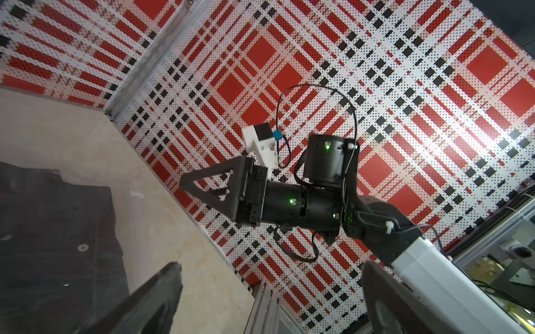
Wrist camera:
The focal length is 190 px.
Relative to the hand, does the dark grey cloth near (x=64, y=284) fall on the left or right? Left
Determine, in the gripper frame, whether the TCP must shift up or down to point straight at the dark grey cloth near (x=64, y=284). Down
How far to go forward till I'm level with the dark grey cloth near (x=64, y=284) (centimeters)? 8.8 centimeters
